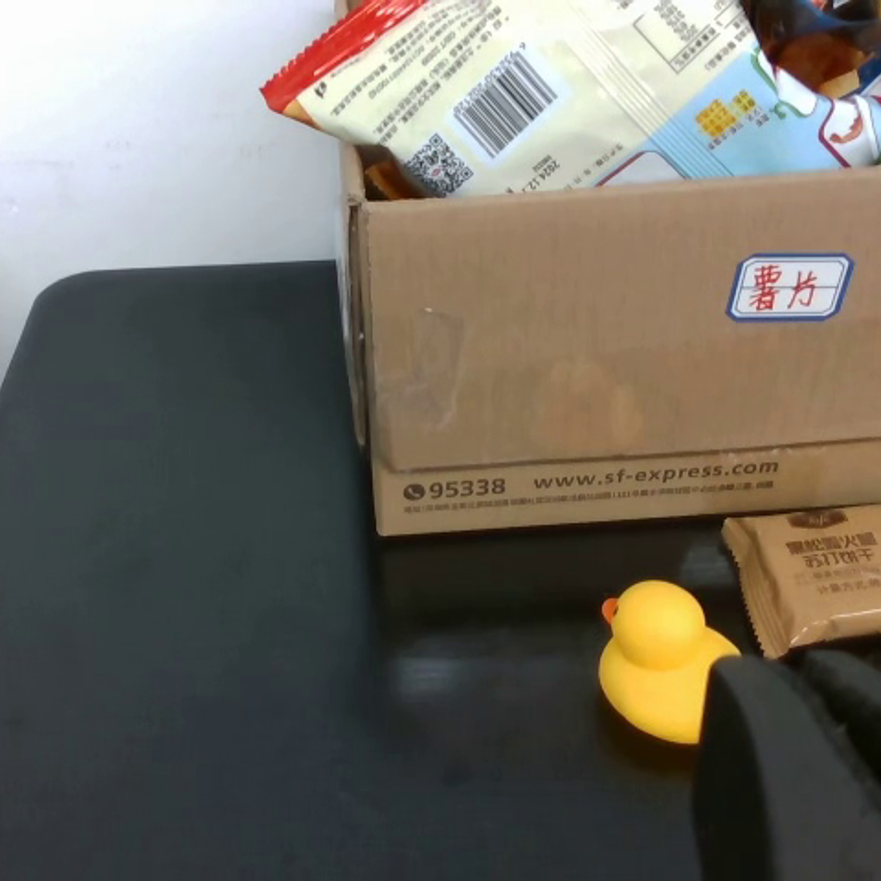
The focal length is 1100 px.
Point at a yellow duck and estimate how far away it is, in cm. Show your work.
Pixel: (661, 650)
Edges: (629, 720), (688, 593)
Apparent span = sqrt((688 - 629)**2 + (720 - 593)**2) = 140 px
Physical span ~ 4.1 cm
Depth = focal length * physical span / apparent span = 1100 * 4.1 / 140 = 32.2 cm
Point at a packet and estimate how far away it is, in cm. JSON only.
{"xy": [841, 573], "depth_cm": 35.0}
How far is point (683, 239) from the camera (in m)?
0.321
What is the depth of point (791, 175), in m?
0.311
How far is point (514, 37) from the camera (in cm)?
33.0
